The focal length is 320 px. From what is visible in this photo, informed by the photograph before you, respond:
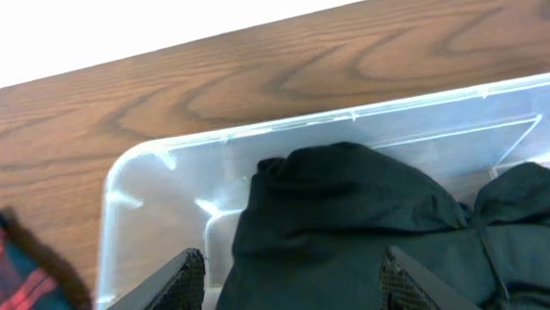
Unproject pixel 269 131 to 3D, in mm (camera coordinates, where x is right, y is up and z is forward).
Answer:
(-3, 14, 190)

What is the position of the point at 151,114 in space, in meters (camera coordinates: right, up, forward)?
(-0.143, 0.047, 0.372)

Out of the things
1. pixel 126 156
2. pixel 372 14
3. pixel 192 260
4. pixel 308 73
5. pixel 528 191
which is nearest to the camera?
pixel 192 260

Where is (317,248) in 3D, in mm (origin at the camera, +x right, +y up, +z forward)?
(29, -64, 215)

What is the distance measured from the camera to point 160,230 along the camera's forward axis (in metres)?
0.232

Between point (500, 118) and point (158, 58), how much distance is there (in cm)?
37.3

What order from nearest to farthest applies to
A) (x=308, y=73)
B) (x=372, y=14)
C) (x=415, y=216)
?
(x=415, y=216) → (x=308, y=73) → (x=372, y=14)

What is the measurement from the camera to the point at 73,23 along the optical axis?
1.181 ft

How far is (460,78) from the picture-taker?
34.4 centimetres

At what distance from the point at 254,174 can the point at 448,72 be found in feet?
0.858

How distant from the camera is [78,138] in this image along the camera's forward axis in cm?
37.0

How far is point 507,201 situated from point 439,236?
7.2cm

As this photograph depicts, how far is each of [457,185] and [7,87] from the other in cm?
54.3

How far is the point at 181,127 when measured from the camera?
14.19 inches

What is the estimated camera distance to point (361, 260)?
0.210 m

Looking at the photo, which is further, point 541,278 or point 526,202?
point 526,202

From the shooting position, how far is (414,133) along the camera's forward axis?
0.210 metres

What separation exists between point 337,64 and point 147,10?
8.93 inches

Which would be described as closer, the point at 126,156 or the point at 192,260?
the point at 192,260

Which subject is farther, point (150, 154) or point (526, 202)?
point (526, 202)

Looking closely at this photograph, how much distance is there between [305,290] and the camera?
20.3 centimetres

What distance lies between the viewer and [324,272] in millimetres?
208

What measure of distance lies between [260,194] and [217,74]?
0.670 ft
